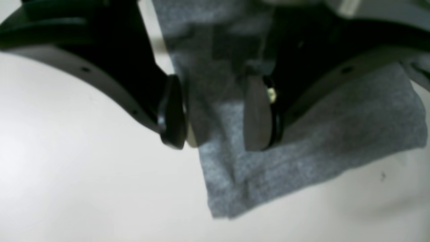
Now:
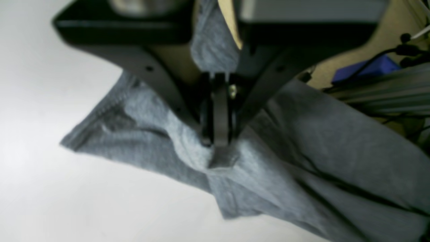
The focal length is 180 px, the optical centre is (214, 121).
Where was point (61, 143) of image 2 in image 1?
out of view
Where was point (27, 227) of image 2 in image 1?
out of view
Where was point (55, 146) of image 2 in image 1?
out of view
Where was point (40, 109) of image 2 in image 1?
out of view
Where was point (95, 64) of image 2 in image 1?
out of view
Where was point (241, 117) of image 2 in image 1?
on the gripper
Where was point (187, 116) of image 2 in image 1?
on the gripper
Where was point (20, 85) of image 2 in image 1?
out of view
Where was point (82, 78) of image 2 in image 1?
out of view
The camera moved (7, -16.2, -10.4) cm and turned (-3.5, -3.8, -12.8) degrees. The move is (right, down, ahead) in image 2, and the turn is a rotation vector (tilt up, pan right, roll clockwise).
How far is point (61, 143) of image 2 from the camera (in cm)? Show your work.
Match in image 1: out of view, so can't triangulate
Depth ≈ 21.0 cm
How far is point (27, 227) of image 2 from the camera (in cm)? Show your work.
Match in image 1: out of view, so can't triangulate
Depth ≈ 20.1 cm
